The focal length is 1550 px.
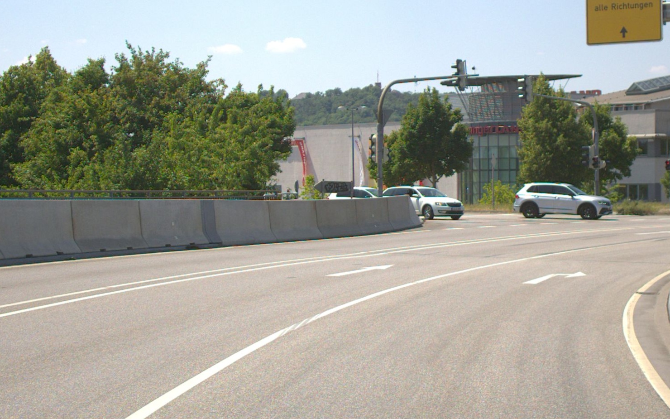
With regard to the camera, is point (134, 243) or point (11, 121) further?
point (11, 121)

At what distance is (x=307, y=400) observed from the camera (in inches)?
464

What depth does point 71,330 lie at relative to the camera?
16.9m

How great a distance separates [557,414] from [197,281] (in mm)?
14486

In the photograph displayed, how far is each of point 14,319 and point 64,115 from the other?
40516 mm

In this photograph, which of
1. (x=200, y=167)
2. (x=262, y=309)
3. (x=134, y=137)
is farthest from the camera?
(x=134, y=137)

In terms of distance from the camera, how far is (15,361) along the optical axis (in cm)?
1397

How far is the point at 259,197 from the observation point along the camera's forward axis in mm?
48852

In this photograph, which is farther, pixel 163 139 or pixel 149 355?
pixel 163 139

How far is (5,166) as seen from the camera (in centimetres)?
6662

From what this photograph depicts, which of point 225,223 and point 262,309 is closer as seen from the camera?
point 262,309

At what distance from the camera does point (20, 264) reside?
29.1 m

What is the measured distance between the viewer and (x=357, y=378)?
13322 mm

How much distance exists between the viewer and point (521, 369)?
46.4ft

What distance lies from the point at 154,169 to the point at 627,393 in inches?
1392

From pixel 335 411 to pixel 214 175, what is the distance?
41215mm

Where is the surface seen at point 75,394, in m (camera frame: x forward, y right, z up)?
(11.81, -1.98, -1.40)

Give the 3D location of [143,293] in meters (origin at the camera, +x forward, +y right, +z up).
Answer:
(22.63, -2.79, -1.22)

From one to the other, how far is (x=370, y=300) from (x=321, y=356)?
24.5 ft

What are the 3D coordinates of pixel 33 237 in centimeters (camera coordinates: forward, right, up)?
(3026, -588, -55)

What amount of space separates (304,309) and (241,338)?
4046mm

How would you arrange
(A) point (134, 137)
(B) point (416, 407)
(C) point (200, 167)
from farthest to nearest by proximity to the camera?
(A) point (134, 137) → (C) point (200, 167) → (B) point (416, 407)

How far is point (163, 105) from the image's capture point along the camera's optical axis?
57866mm
